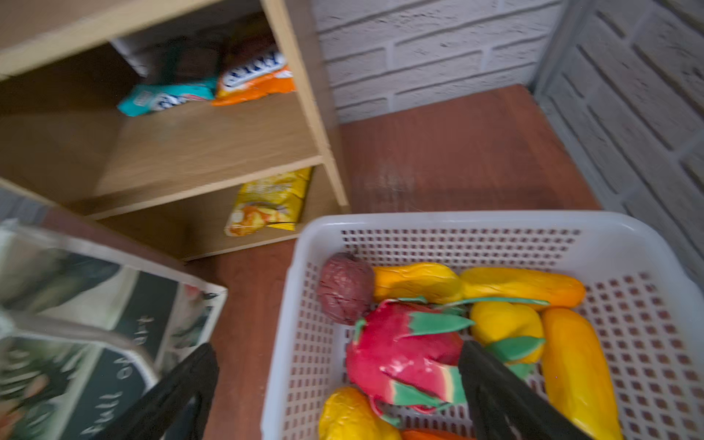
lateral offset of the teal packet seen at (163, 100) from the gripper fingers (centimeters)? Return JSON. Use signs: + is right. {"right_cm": -24.4}
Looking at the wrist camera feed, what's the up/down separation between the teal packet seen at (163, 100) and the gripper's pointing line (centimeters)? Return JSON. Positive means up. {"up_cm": 6.5}
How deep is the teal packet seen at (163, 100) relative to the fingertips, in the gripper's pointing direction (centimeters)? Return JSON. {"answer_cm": 32.8}
